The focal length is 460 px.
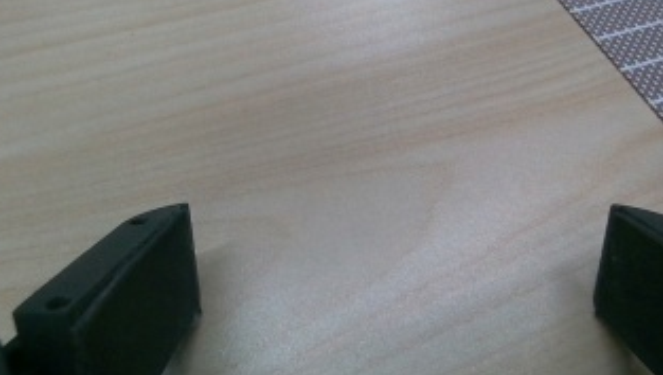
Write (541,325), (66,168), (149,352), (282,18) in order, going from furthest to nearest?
(282,18), (66,168), (541,325), (149,352)

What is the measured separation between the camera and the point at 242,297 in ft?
0.328

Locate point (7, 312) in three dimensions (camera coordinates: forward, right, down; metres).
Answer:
(0.100, -0.070, 0.027)

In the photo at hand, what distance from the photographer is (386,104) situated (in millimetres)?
124

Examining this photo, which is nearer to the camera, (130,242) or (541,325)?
(130,242)

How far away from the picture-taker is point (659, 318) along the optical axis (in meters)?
0.070

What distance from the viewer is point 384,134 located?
0.120m

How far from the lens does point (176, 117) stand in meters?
0.124

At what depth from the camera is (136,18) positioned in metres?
0.144

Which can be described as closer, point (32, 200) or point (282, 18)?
point (32, 200)

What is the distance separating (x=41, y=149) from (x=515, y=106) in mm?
125

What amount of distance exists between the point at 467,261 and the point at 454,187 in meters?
0.019

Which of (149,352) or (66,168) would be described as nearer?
(149,352)

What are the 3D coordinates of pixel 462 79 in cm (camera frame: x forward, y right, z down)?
(12.8, 3.7, -3.0)

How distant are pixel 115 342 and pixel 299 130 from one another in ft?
0.236

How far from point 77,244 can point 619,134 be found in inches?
5.40

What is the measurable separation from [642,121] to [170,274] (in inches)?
4.79

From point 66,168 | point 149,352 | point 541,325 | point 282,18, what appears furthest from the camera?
point 282,18

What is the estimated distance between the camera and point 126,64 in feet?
0.441

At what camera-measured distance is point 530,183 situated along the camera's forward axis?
0.364 feet

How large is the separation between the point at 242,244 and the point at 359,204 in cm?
2.9

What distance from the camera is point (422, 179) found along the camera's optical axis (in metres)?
0.113

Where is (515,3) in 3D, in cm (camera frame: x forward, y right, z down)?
(14.2, 5.8, -5.8)
